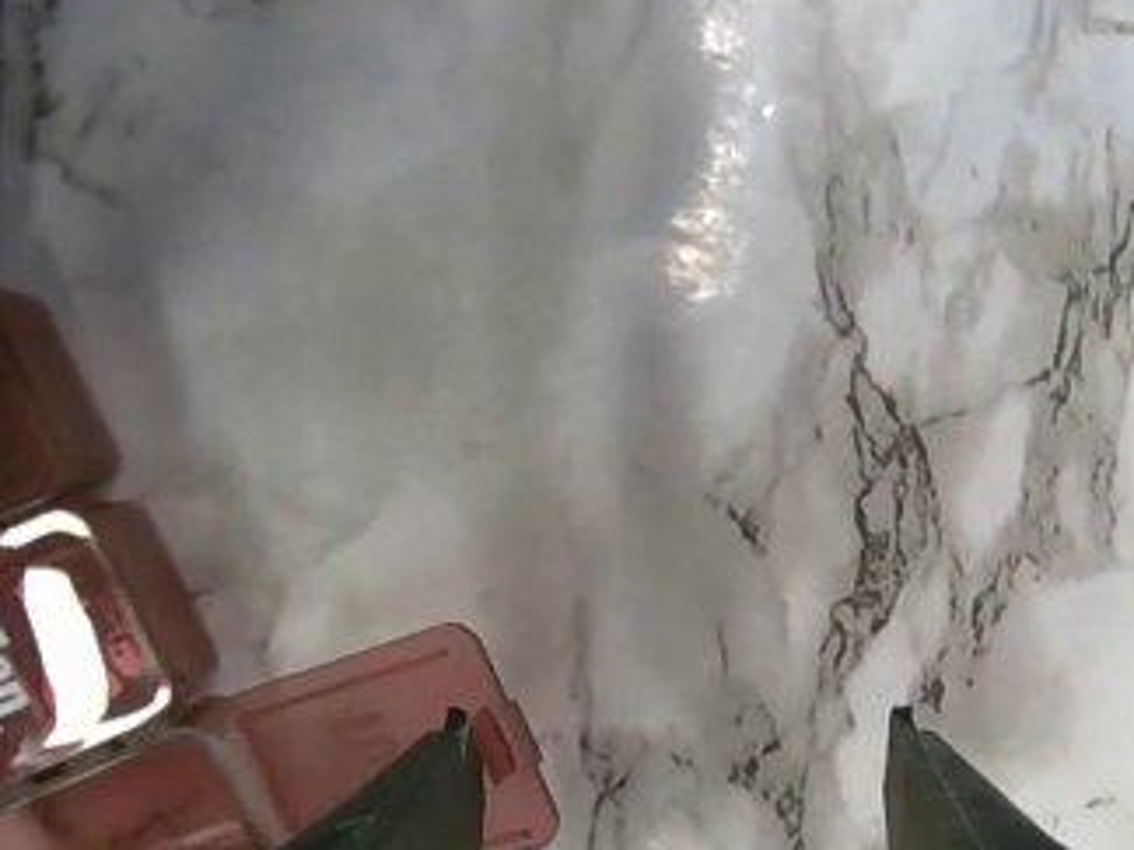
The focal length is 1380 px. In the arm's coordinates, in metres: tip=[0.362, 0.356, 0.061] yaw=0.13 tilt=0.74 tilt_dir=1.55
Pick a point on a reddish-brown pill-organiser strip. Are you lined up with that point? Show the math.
Reddish-brown pill-organiser strip: at (1, 435)
Where the gripper would land if it went straight down: (651, 682)
Gap right in the picture ≈ -0.076 m
Gap up in the picture ≈ 0.036 m
Picture right, in the arm's axes = (cos(yaw), sin(yaw)) = (cos(0.13), sin(0.13)) = (0.992, 0.130)
Picture up, in the arm's axes = (-sin(yaw), cos(yaw)) = (-0.130, 0.992)
Move = gap right × picture right + gap up × picture up = -0.076 × (0.992, 0.130) + 0.036 × (-0.130, 0.992) = (-0.080, 0.026) m
Goal = tip + move = (0.362, 0.356) + (-0.080, 0.026) = (0.282, 0.382) m
Length of the move = √((-0.080)² + 0.026²) = 0.084 m
Lined up (within 0.02 m)? 0.084 ≥ 0.02, so no
